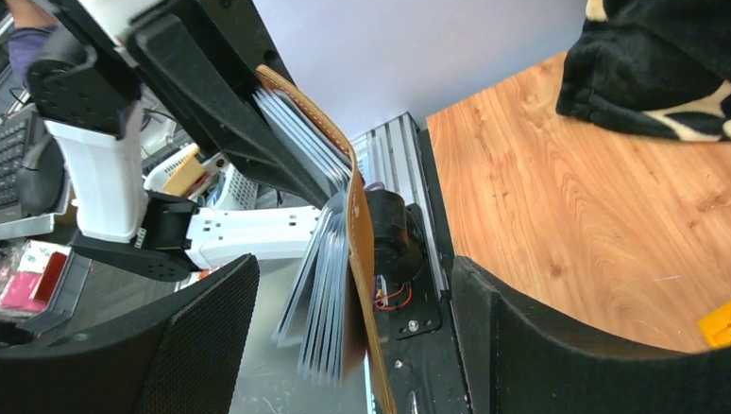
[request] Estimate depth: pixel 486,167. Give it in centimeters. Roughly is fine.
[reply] 59cm.
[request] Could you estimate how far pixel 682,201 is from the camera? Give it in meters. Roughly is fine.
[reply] 0.43m.
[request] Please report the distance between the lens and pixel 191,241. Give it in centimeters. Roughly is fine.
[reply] 47cm.
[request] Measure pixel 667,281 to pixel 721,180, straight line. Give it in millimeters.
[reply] 127mm.
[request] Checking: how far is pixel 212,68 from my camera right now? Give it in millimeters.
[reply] 198mm.
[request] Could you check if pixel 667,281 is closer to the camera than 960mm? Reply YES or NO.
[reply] YES.
